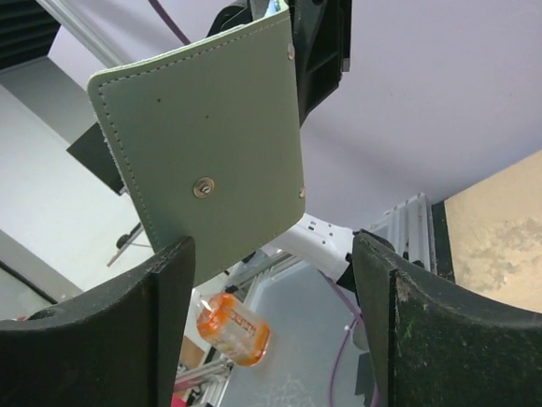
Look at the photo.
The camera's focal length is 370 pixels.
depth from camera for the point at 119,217 Somewhere near 2.944 m.
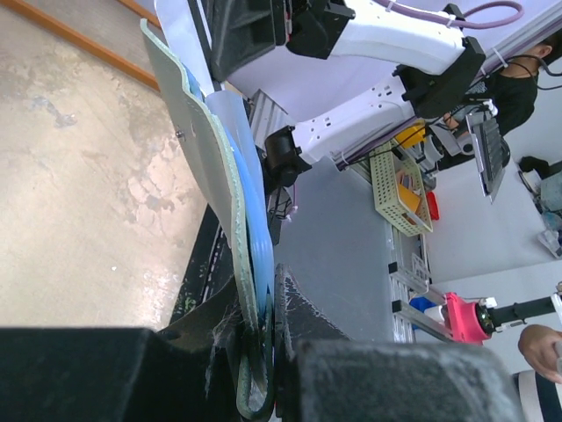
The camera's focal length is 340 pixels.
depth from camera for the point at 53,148 Somewhere near 0.462 m.
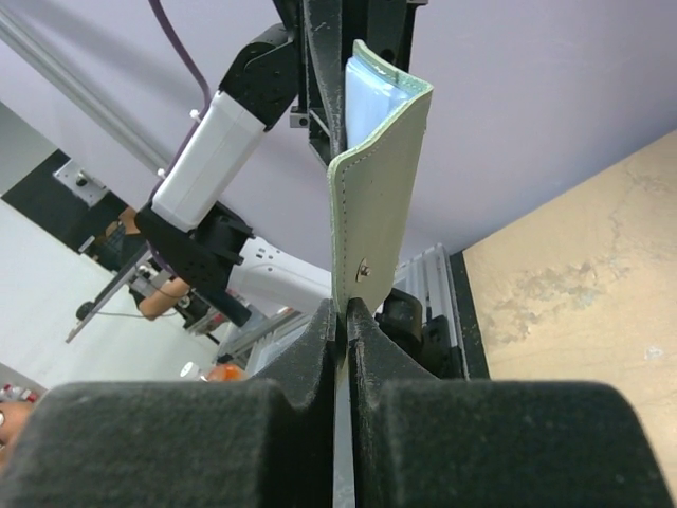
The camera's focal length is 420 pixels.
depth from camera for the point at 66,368 Somewhere near 2.433 m.
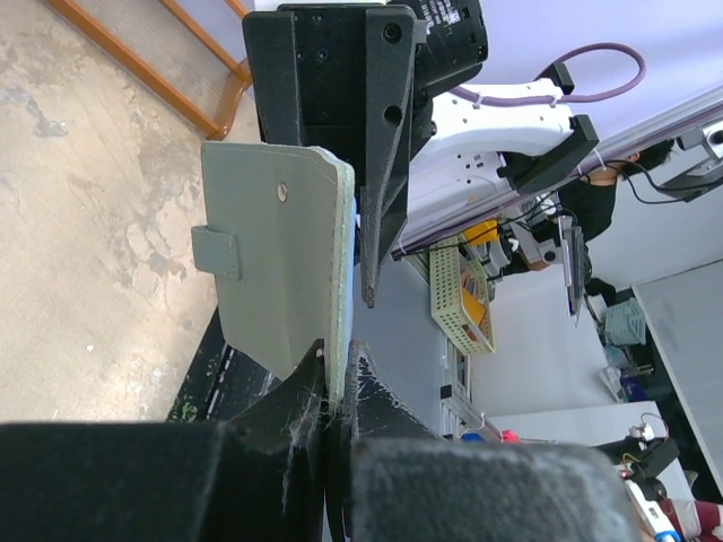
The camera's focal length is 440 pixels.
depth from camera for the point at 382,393 Somewhere near 0.097 m.
